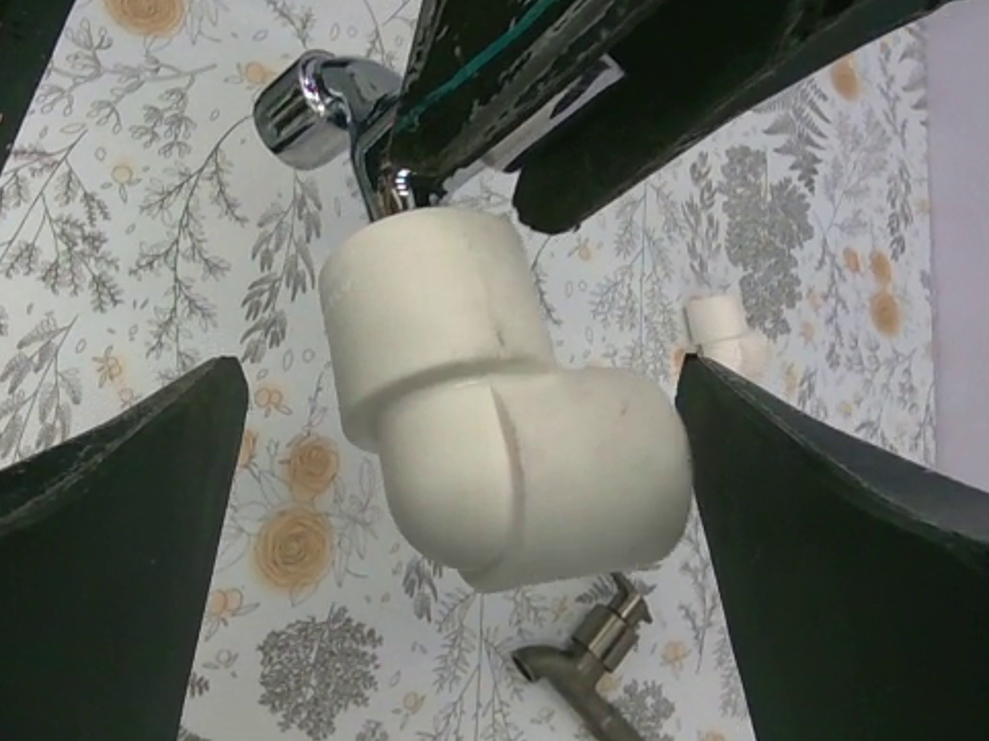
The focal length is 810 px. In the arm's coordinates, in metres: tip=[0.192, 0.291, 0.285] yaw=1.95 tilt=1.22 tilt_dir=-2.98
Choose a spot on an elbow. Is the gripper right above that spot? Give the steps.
Elbow: pixel (495, 425)
Going straight down, the gripper lands at: (459, 378)
Offset right in the picture ~ -0.012 m, after correcting for the viewing angle (in raw pixels, the point is right of the landing spot)
Offset up in the picture ~ -0.011 m
Picture right, in the arm's axes = (cos(yaw), sin(yaw)) = (cos(1.95), sin(1.95)) = (-0.370, 0.929)
Picture up, in the arm's axes = (-sin(yaw), cos(yaw)) = (-0.929, -0.370)
Move = offset right * picture right + offset up * picture up = -0.012 * (-0.370, 0.929) + (-0.011) * (-0.929, -0.370) = (0.015, -0.007) m
Goal = tip + move = (0.192, 0.291) + (0.015, -0.007) = (0.207, 0.284) m
Distance to move = sqrt(0.015**2 + (-0.007)**2) = 0.017 m
Lined up (within 0.02 m)? 0.017 < 0.02, so yes
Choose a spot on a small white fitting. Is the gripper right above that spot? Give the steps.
Small white fitting: pixel (721, 333)
Going straight down, the gripper lands at: (459, 378)
Offset right in the picture ~ 0.337 m
Offset up in the picture ~ 0.087 m
Picture right, in the arm's axes = (cos(yaw), sin(yaw)) = (cos(1.95), sin(1.95)) = (-0.370, 0.929)
Picture up, in the arm's axes = (-sin(yaw), cos(yaw)) = (-0.929, -0.370)
Move = offset right * picture right + offset up * picture up = 0.337 * (-0.370, 0.929) + 0.087 * (-0.929, -0.370) = (-0.206, 0.281) m
Goal = tip + move = (0.192, 0.291) + (-0.206, 0.281) = (-0.014, 0.572) m
Distance to move = sqrt((-0.206)**2 + 0.281**2) = 0.348 m
Lined up (within 0.02 m)? 0.348 >= 0.02, so no
